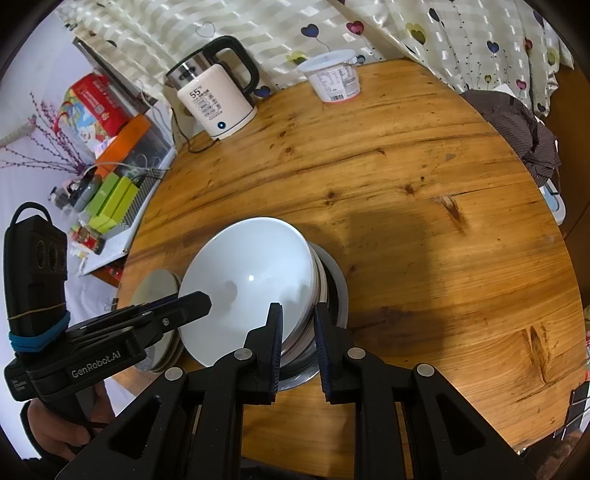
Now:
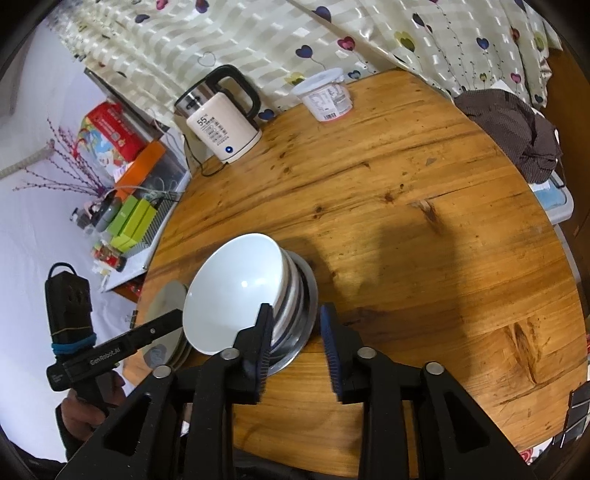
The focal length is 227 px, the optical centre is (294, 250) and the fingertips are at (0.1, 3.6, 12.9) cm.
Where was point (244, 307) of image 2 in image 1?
[251, 306]
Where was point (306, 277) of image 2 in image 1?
[330, 272]
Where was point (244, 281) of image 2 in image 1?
[251, 274]
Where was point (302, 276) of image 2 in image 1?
[325, 270]
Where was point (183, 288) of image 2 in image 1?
[173, 278]
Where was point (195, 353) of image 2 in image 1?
[187, 358]
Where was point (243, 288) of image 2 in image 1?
[250, 283]
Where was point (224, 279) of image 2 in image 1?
[226, 270]
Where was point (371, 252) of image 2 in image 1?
[393, 246]
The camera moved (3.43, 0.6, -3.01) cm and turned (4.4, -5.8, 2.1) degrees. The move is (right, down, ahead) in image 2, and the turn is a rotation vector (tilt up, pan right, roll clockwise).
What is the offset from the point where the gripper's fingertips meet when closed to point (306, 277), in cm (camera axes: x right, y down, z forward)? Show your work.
Same point in image 1: (330, 272)
Lens distortion: small
Corrected for the turn = (330, 272) rotated by (-4.4, 5.8, -2.1) degrees = (356, 289)
Parallax in x = 356 - 306 = 50 px
Pixels from centre = 356 - 294 = 62 px
Depth = (focal length * move right - pixels from centre * move ahead) / parallax = (227 * 3.43 - 62 * (-3.01)) / 50 = (778.61 - (-186.62)) / 50 = 965.23 / 50 = 19.3 cm
Right of the camera = (x - centre x) * depth / focal length = (306 - 294) * 19.3 / 227 = 1.0 cm
Down from the camera = (y - centre y) * depth / focal length = (277 - 250) * 19.3 / 227 = 2.3 cm
From the fingertips = (right, down, depth) - fingertips = (1.0, 2.3, 19.3) - (0.1, 3.6, 12.9) = (0.9, -1.3, 6.4) cm
Is that point where the fingertips would close? no
